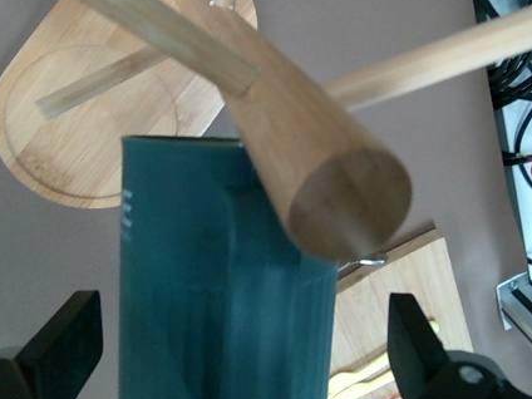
Should you shift left or right to be lined up with the wooden mug tree near (284, 126)? Answer: right
Should the gripper go up or down in the onboard camera view so it's aimed squarely at the wooden mug tree near (284, 126)? Answer: up
